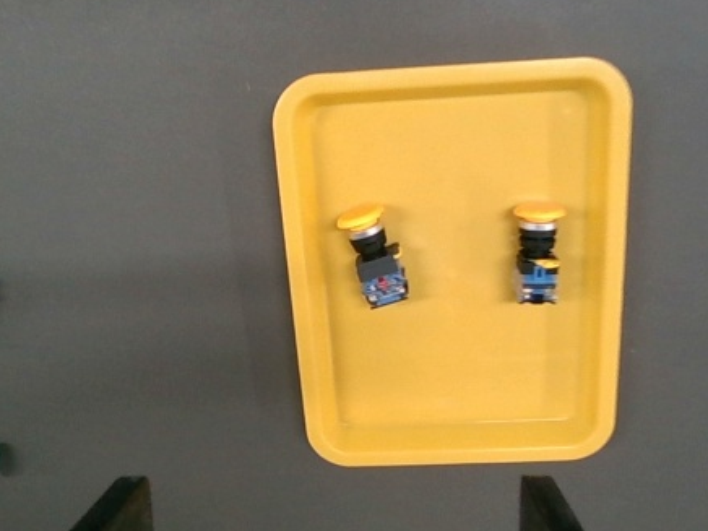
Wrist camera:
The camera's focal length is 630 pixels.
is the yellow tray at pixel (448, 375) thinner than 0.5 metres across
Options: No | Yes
Yes

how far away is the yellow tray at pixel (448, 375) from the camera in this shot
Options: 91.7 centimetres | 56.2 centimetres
56.2 centimetres

